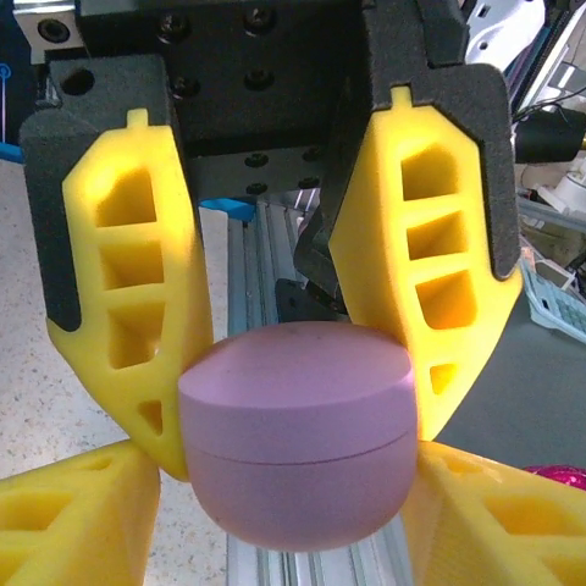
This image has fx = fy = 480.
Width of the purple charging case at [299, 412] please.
around 3.6 centimetres

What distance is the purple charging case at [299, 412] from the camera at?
around 6.4 centimetres

